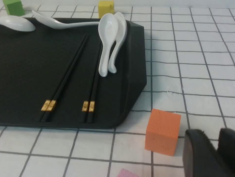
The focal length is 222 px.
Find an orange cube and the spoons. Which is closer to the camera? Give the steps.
Orange cube: at (162, 131), depth ≈ 24.3 cm
Spoons: at (106, 42), depth ≈ 42.0 cm
Comparison: 24.3 < 42.0
Closer to the camera: orange cube
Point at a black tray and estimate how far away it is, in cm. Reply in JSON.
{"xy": [8, 73], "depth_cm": 37.9}
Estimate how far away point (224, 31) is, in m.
0.475
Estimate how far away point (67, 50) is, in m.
0.429
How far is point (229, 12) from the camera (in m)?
0.539
